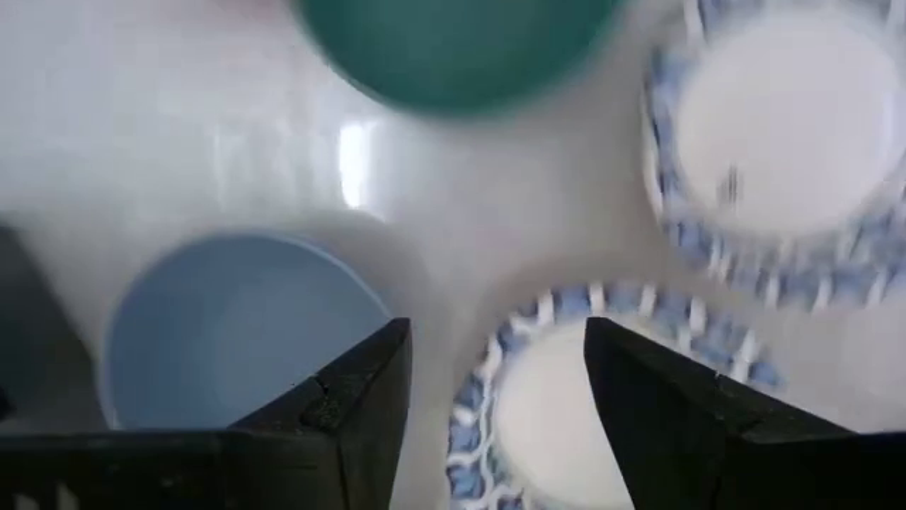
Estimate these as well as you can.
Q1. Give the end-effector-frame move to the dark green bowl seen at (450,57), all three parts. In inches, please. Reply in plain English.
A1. 0.5 inches left, 2.9 inches up and 6.0 inches forward to reach the dark green bowl seen at (450,57).

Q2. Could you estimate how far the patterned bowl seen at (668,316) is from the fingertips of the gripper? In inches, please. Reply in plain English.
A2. I'd put it at 7.7 inches.

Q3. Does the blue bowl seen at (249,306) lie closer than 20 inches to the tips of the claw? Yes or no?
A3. yes

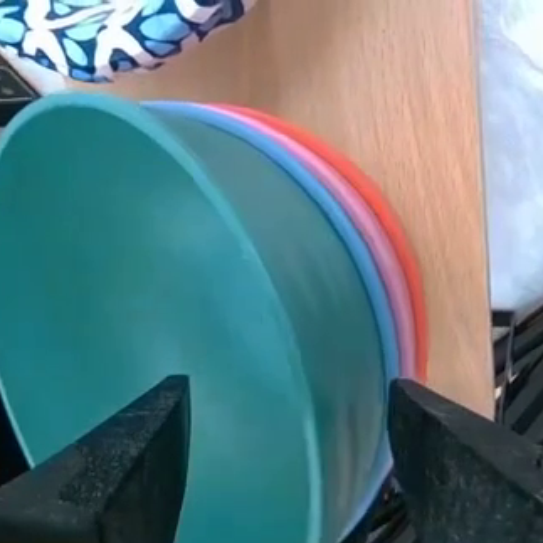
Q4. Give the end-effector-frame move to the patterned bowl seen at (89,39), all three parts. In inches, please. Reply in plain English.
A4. 2.5 inches left, 3.0 inches up and 4.6 inches forward to reach the patterned bowl seen at (89,39).

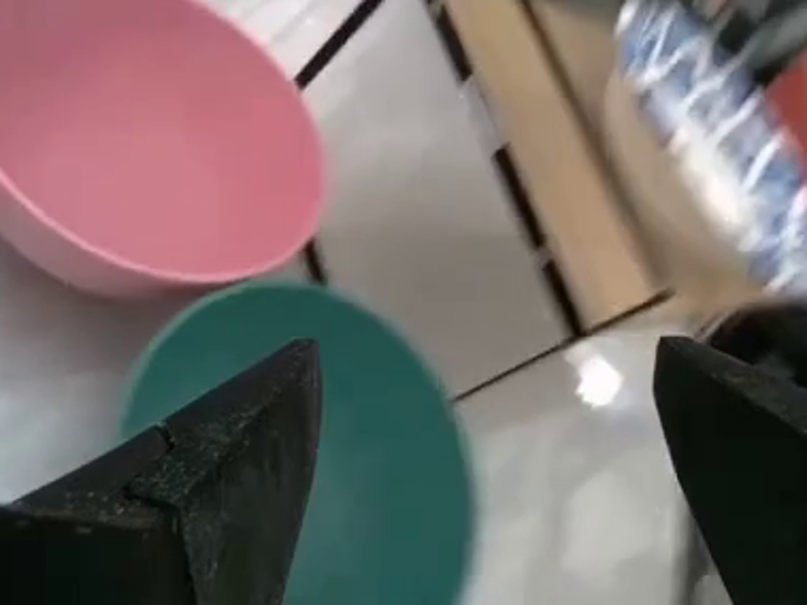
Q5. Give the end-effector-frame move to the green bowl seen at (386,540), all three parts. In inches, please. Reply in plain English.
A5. 1.1 inches left, 6.6 inches down and 5.7 inches forward to reach the green bowl seen at (386,540).

